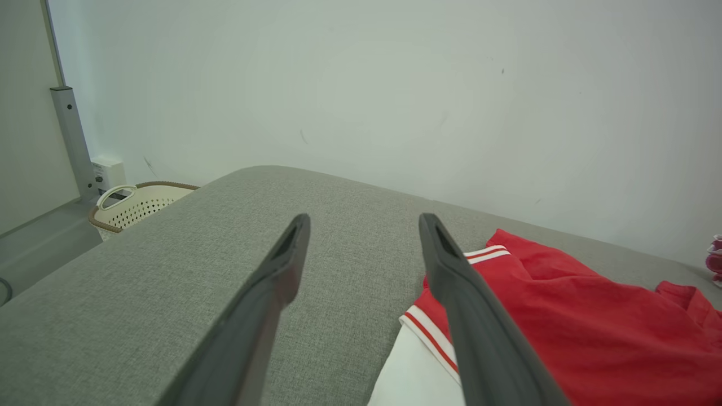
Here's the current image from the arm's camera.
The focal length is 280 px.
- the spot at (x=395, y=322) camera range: 8.7 inches
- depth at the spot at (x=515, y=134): 21.4 inches
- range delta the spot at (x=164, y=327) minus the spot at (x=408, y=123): -14.8 inches
